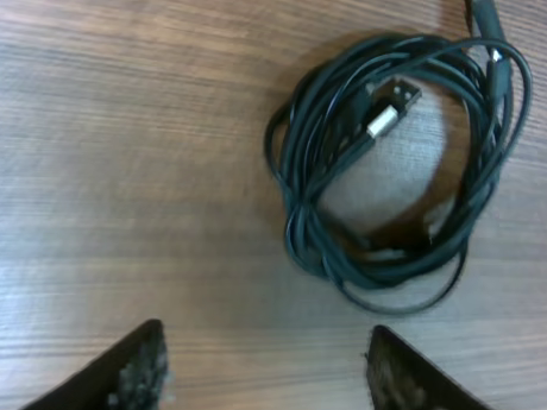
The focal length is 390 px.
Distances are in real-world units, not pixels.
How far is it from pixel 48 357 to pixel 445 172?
0.709 feet

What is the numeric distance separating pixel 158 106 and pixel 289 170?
0.06 metres

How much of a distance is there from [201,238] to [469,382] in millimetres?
237

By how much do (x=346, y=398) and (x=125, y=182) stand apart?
0.19 meters

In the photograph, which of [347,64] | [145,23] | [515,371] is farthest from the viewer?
[515,371]

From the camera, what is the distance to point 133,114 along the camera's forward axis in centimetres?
15.0

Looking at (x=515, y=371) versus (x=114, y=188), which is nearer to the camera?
(x=114, y=188)

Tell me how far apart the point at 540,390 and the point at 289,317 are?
0.26 metres

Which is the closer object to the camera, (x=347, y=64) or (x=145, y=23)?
(x=145, y=23)

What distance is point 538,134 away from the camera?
8.67 inches

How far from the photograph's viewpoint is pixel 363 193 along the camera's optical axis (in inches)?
7.72

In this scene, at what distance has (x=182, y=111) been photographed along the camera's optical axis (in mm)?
155

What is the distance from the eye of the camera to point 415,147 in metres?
0.20

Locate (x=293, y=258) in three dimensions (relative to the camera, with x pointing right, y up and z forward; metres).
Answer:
(0.009, -0.025, 0.181)

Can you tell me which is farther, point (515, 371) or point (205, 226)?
point (515, 371)

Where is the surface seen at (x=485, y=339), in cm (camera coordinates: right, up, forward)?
(15.0, -9.5, 27.1)

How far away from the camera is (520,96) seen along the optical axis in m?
0.21

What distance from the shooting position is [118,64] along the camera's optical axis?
142 mm

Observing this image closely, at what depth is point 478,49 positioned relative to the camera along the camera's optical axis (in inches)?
7.37

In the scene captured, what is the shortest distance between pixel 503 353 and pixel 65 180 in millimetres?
309

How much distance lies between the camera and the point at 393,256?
0.21m

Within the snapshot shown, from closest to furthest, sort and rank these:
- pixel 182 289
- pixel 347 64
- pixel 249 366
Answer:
pixel 347 64 → pixel 182 289 → pixel 249 366

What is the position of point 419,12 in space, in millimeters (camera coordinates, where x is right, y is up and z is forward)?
(65, 86, 172)
